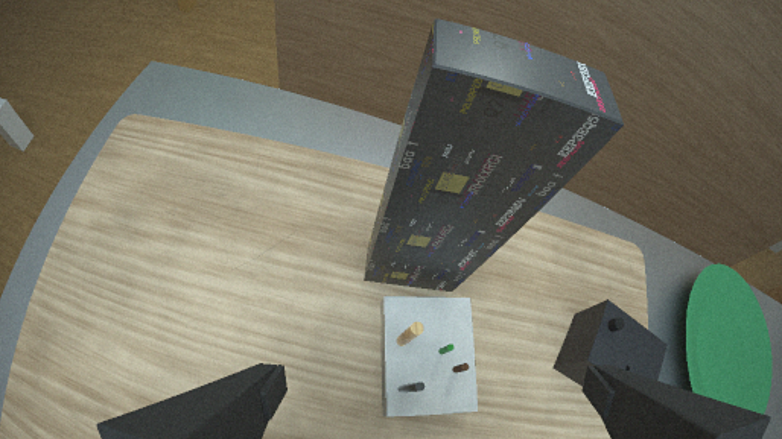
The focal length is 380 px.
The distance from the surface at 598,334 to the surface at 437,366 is 12.0 centimeters.
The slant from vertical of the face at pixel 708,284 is 64°.
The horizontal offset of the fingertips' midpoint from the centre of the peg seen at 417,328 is 3.6 centimeters.
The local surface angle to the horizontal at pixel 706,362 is 1°.
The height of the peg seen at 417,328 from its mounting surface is 4.6 centimeters.
